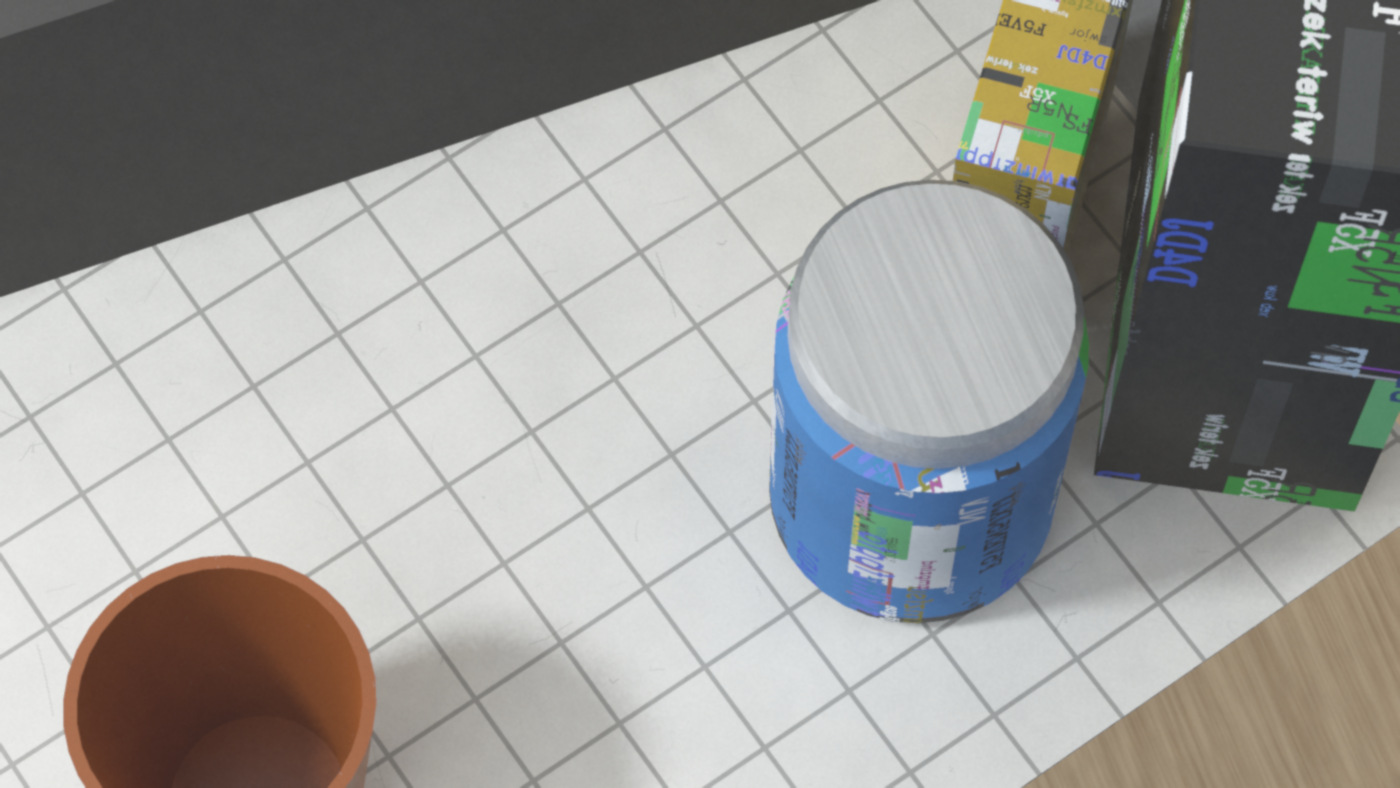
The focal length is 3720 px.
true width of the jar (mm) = 66
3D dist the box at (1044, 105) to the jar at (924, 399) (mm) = 93
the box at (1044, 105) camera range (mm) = 842
